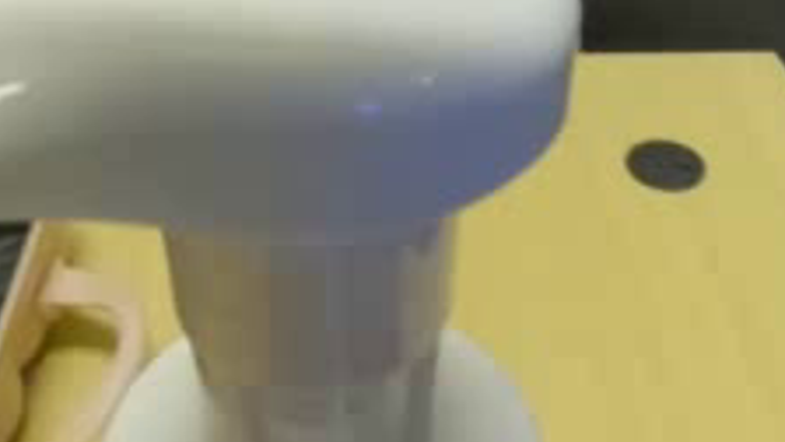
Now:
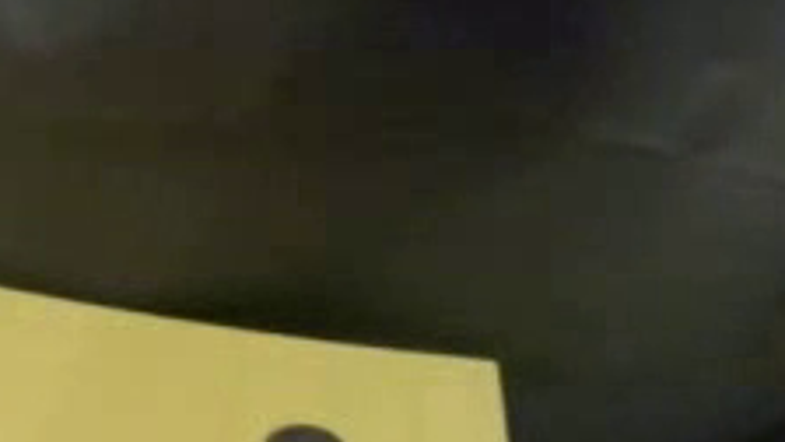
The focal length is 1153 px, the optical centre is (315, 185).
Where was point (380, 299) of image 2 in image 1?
[673, 5]
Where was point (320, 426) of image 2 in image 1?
[672, 140]
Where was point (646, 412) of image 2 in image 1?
out of view
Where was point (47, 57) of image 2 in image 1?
out of view
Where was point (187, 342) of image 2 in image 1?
hidden
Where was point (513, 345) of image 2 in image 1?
out of view
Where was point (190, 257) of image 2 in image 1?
out of view
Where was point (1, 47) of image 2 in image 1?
out of view
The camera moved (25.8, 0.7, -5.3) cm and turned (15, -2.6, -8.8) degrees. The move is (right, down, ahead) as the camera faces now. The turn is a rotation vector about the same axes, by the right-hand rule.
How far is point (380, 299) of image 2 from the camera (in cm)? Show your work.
Match in image 1: (673, 5)
Lens distortion: too large to triangulate
Estimated depth ≈ 87.7 cm
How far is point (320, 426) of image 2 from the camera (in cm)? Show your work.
Match in image 1: (672, 140)
Lens distortion: too large to triangulate
Estimated depth ≈ 78.9 cm
